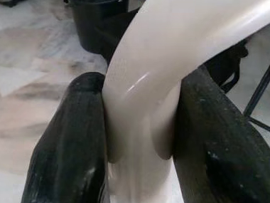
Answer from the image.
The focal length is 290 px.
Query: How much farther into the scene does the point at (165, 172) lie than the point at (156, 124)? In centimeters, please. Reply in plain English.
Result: The additional distance from the camera to the point at (165, 172), beyond the point at (156, 124), is 2.4 centimeters.
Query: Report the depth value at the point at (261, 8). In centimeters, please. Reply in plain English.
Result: As far as I can tell, the point at (261, 8) is 9.1 centimeters from the camera.
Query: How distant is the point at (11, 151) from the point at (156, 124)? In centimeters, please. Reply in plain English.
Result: A straight line from the point at (156, 124) to the point at (11, 151) would be 93.8 centimeters long.
